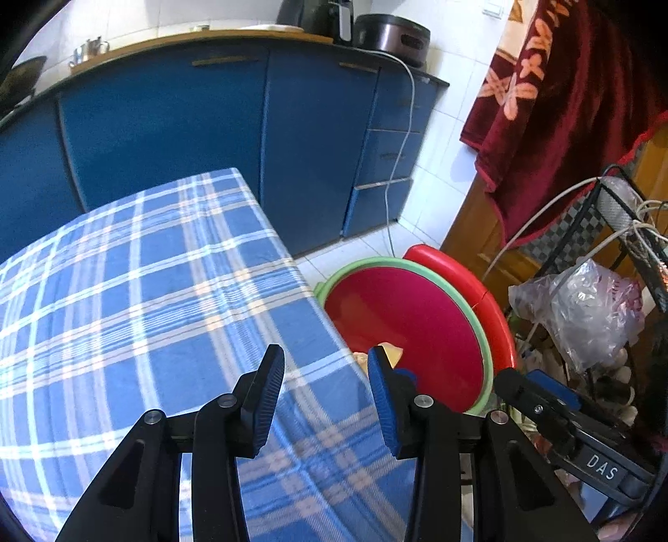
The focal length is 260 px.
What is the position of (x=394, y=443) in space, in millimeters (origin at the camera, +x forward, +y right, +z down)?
(65, 20, 48)

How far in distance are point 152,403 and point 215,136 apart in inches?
21.85

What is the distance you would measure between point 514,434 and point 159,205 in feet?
1.270

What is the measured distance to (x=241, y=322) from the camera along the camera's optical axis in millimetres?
193

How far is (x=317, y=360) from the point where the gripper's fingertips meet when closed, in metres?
0.056

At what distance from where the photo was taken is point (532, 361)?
0.480 meters

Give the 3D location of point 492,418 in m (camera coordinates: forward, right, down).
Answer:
(0.061, 0.052, 0.042)

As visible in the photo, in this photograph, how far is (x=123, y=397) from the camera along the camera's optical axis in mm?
131

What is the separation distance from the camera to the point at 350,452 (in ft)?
0.464

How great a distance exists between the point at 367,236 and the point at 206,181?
3.106 feet

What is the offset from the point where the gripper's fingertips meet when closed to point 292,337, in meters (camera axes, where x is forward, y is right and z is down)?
(0.061, -0.027, 0.005)

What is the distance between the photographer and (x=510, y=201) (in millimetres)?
687

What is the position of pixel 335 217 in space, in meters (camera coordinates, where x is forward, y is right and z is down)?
(0.984, 0.026, -0.264)

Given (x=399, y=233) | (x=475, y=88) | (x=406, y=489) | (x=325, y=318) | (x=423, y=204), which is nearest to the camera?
(x=406, y=489)

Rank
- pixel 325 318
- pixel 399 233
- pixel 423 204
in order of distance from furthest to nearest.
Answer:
pixel 399 233, pixel 423 204, pixel 325 318

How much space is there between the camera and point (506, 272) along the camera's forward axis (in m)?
0.838

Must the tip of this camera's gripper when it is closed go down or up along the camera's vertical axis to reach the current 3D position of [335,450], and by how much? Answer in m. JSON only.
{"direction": "down", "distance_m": 0.072}

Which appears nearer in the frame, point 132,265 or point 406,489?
point 406,489

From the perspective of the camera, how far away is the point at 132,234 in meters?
0.236

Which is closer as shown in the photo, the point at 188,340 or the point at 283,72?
the point at 188,340

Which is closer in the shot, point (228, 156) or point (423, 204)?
point (228, 156)

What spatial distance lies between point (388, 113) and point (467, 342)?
2.618 feet

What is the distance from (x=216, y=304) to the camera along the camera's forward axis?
200mm

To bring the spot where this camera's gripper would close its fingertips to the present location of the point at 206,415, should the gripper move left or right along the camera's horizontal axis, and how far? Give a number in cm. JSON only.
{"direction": "left", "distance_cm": 3.8}

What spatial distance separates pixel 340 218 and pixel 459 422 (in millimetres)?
991

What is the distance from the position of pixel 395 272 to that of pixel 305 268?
664mm

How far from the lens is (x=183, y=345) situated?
171 mm
